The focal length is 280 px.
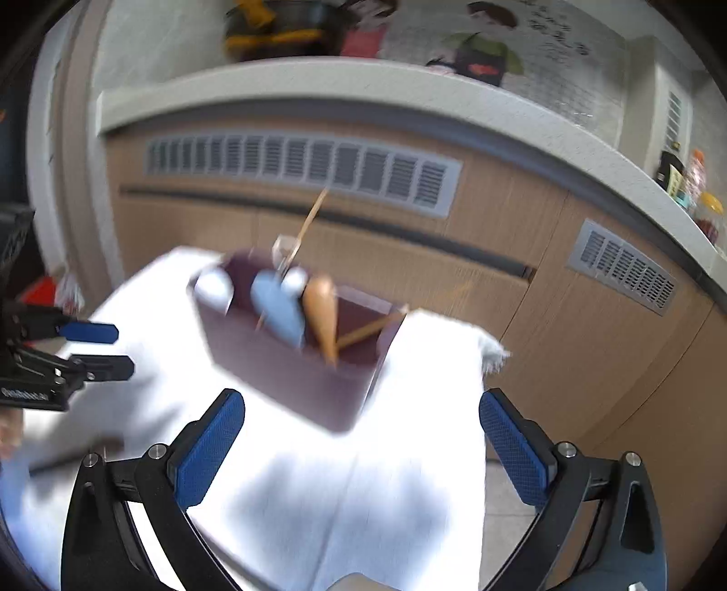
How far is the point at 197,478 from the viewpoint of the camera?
2.53 inches

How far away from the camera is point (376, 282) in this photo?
0.429 meters

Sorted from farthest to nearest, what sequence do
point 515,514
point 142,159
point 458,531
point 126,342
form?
point 515,514, point 142,159, point 126,342, point 458,531

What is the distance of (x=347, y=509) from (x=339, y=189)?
14.64 inches

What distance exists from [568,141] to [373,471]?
0.417m

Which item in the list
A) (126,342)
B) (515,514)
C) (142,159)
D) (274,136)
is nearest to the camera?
(126,342)

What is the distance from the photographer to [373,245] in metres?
0.397

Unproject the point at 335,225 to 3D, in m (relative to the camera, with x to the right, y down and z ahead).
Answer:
(-0.040, -0.123, 0.401)

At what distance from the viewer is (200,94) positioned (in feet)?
0.916

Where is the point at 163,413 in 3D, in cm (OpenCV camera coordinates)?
(-20.2, 10.7, 21.7)

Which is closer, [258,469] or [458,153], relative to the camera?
[258,469]

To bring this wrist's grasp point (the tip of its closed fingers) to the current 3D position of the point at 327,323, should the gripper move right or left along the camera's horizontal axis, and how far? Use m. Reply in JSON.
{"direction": "left", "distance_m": 0.032}

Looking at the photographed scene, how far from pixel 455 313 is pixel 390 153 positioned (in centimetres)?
25.6

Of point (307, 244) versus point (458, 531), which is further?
point (307, 244)

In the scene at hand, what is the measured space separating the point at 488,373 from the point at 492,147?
37.6 cm

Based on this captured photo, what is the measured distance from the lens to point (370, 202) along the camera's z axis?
1.178 feet

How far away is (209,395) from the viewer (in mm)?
251

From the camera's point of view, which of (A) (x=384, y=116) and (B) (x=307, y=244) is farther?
(B) (x=307, y=244)

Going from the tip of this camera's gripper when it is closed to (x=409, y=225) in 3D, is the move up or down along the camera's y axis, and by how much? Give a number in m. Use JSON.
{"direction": "up", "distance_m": 0.149}

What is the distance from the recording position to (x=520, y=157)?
10.71 inches

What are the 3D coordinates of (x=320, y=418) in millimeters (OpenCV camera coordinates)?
(-38, 98, 236)

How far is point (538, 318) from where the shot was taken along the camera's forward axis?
1.270 ft

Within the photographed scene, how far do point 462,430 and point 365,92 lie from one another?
0.397 metres

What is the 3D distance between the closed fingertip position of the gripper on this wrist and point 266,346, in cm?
10.9

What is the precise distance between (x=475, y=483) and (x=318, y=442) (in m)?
0.159

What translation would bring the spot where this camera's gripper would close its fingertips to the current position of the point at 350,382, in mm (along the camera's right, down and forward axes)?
(-9, 15, 62)

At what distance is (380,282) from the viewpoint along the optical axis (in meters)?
0.426
